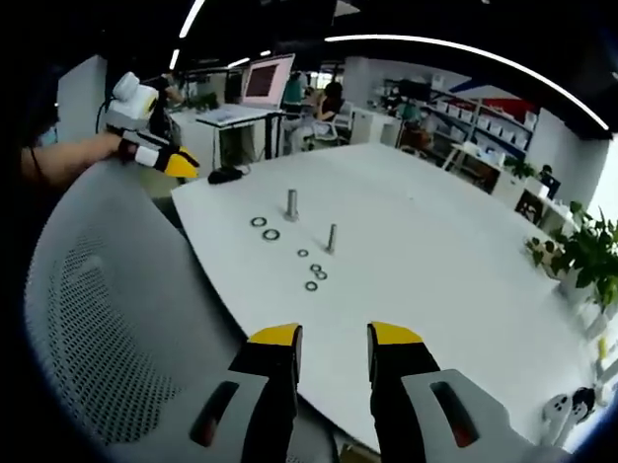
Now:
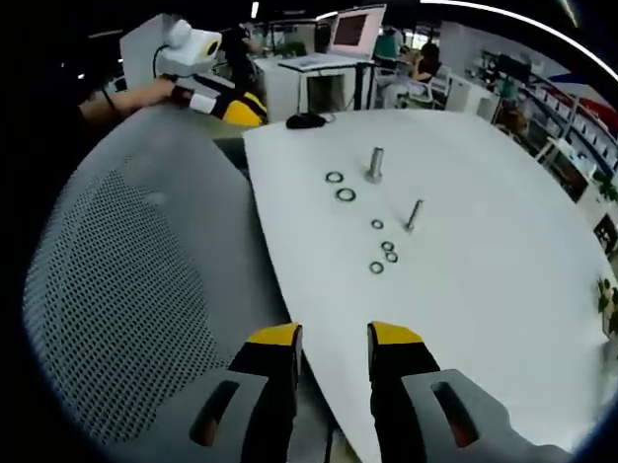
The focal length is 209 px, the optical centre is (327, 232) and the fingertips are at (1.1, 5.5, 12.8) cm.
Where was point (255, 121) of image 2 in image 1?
[192, 173]
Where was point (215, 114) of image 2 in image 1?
[158, 167]
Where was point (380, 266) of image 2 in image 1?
[314, 284]
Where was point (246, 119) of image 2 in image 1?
[185, 172]
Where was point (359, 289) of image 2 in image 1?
[301, 306]
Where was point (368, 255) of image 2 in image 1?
[301, 277]
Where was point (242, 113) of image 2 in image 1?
[181, 165]
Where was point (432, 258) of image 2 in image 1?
[356, 269]
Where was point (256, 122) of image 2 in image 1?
[192, 175]
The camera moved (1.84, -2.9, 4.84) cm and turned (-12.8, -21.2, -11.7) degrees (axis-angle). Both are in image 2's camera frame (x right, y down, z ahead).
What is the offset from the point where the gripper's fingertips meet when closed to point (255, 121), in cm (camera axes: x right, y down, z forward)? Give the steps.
In image 1: (192, 173)
Lens distortion: too large to triangulate
Depth ≈ 23.2 cm
Right of the camera ≈ -9.3 cm
Down from the camera ≈ -14.3 cm
Offset = (right, down, depth) − fingertips = (-9.3, -14.3, 23.2) − (1.1, 5.5, 12.8) = (-10.4, -19.8, 10.4) cm
Between the fingers? no
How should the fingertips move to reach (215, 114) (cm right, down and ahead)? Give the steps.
In image 1: (158, 167)
Lens distortion: too large to triangulate
Depth ≈ 20.5 cm
Right of the camera ≈ -14.0 cm
Down from the camera ≈ -14.9 cm
Offset = (right, down, depth) − fingertips = (-14.0, -14.9, 20.5) − (1.1, 5.5, 12.8) = (-15.1, -20.4, 7.7) cm
Between the fingers? no
